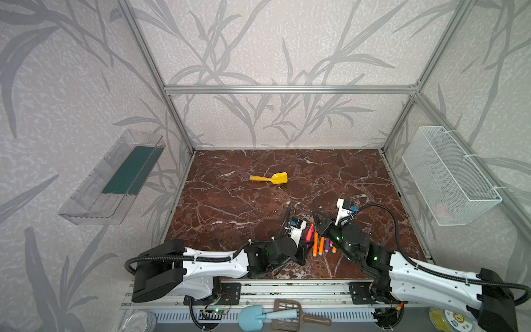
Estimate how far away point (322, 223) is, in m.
0.693
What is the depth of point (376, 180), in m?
1.097
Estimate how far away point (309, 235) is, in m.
0.732
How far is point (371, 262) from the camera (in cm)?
56.9
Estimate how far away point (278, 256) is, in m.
0.578
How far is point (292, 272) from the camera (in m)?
0.805
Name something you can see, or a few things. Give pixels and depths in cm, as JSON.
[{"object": "aluminium front rail", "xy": [364, 293], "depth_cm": 74.6}, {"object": "yellow toy shovel", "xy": [279, 178], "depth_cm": 109.9}]
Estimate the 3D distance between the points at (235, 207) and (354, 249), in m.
0.593
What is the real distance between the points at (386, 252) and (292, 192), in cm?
53.4
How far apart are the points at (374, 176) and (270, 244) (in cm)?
77.8
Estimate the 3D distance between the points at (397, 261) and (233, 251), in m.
0.445
